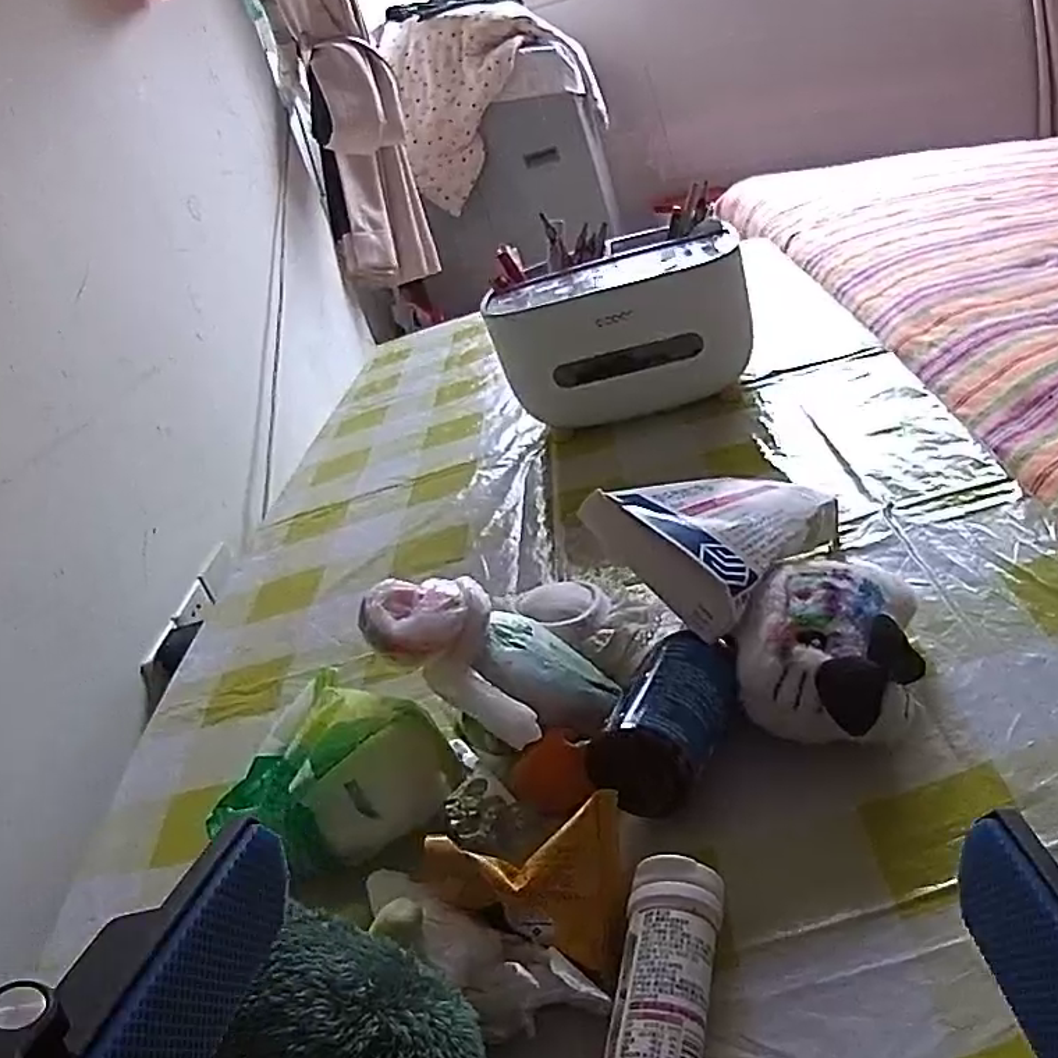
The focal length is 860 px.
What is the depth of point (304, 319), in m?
1.402
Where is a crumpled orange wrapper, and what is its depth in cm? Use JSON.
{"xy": [560, 880], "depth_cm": 27.5}
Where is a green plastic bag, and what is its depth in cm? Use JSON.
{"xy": [337, 769], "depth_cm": 31.7}
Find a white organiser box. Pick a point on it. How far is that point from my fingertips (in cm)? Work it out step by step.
Where the fingertips would meet: at (617, 819), depth ≈ 13.1 cm
White organiser box: at (622, 337), depth ≈ 60.1 cm
Forward = object depth - fingertip depth = 60.1 - 13.1 = 47.0 cm
Right of the fingertips ≈ 0.3 cm
Down from the fingertips ≈ -22.1 cm
Distance = sqrt(forward^2 + right^2 + down^2) = sqrt(47.0^2 + 0.3^2 + (-22.1)^2) = 51.9 cm
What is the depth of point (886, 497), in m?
0.478
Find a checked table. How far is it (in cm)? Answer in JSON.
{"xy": [894, 1019], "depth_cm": 23.3}
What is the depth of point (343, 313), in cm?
159.5
